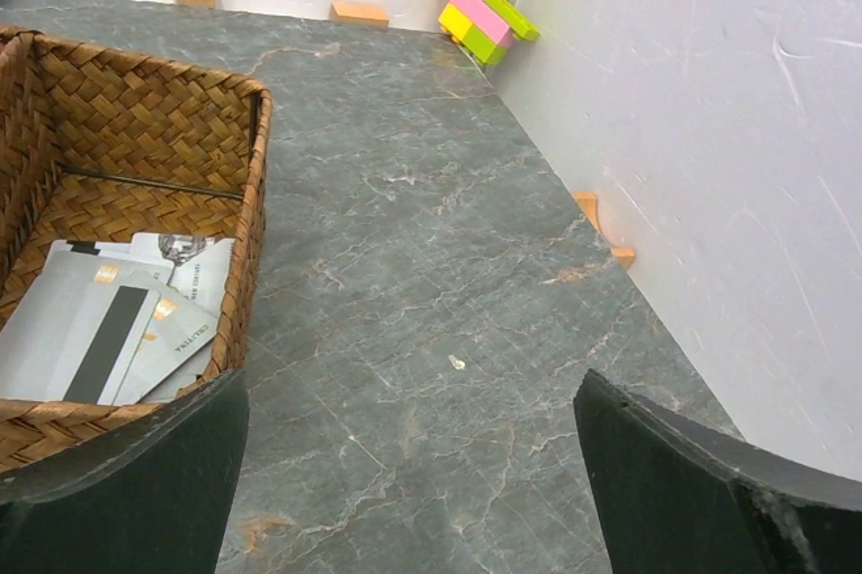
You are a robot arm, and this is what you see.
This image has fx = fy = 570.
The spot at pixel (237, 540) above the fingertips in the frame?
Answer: no
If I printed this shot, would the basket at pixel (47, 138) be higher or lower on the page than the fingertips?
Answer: higher
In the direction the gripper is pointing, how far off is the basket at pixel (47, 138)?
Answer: approx. 162 mm
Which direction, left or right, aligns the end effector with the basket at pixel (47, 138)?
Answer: left
